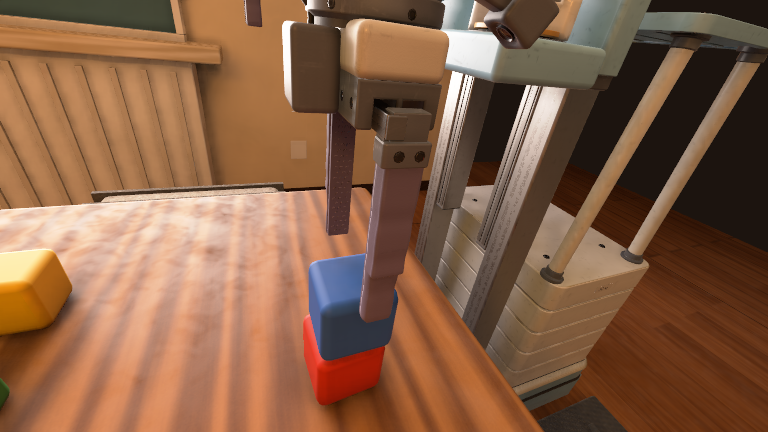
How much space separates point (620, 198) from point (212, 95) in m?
3.407

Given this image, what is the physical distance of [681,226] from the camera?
2.531m

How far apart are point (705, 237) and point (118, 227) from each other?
348.5 centimetres

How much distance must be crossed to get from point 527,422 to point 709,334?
6.348ft

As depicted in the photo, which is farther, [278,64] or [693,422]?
[278,64]

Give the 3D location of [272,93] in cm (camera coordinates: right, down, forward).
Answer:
(-63.8, -70.1, 177.7)

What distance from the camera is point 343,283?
0.233 metres

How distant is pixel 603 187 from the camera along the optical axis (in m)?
0.610

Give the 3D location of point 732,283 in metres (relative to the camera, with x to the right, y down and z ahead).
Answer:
(2.138, 0.414, 1.905)

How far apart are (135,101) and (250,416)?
1726mm

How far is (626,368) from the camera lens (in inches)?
50.31

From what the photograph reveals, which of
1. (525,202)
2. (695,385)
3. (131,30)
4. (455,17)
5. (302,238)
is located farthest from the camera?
(131,30)

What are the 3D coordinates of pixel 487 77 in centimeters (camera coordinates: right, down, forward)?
(12.1, -16.2, 36.4)

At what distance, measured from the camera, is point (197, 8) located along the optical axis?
147.6 cm

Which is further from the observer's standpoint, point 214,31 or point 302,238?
point 214,31

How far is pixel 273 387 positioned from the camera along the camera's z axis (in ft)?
0.916

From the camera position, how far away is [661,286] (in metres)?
1.793

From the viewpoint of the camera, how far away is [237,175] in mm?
1940

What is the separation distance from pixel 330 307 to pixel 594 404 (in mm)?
1334

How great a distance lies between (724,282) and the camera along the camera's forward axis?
1.904m

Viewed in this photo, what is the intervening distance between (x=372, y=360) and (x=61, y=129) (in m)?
1.903

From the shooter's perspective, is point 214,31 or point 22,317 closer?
point 22,317

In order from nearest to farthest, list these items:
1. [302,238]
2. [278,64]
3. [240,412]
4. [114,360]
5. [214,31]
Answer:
[240,412] → [114,360] → [302,238] → [214,31] → [278,64]
